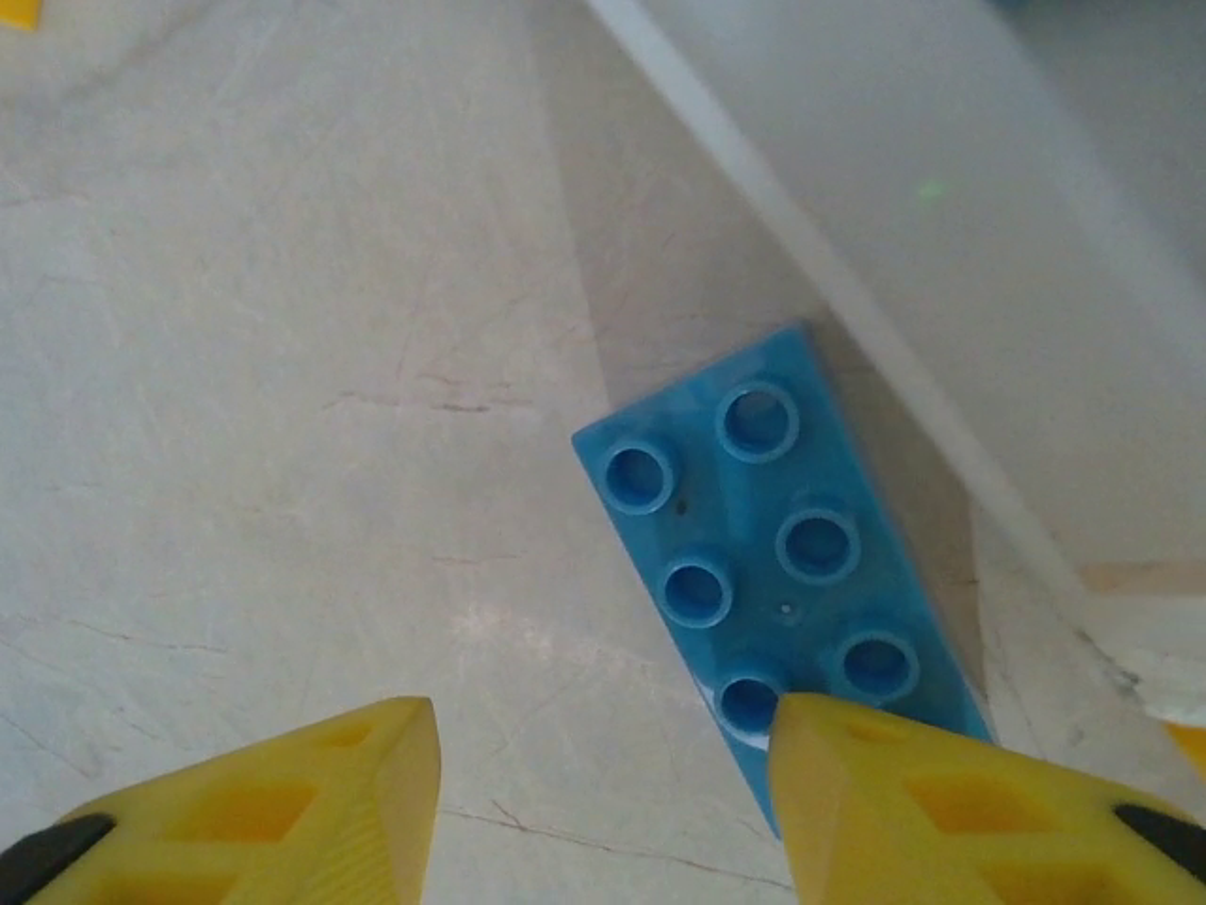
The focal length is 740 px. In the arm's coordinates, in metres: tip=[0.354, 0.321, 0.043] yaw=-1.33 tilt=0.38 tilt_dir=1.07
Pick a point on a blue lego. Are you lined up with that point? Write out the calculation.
Blue lego: pixel (747, 513)
Spot straight below the gripper: (656, 636)
Error right in the picture ≈ 0.016 m
Error up in the picture ≈ 0.028 m
Picture right, in the arm's axes = (cos(yaw), sin(yaw)) = (cos(-1.33), sin(-1.33)) = (0.238, -0.971)
Picture up, in the arm's axes = (-sin(yaw), cos(yaw)) = (0.971, 0.238)
Move = error right * picture right + error up * picture up = 0.016 * (0.238, -0.971) + 0.028 * (0.971, 0.238) = (0.031, -0.009) m
Goal = tip + move = (0.354, 0.321) + (0.031, -0.009) = (0.385, 0.312) m
Length of the move = sqrt(0.031^2 + (-0.009)^2) = 0.032 m
Lined up (within 0.02 m)? 0.032 >= 0.02, so no
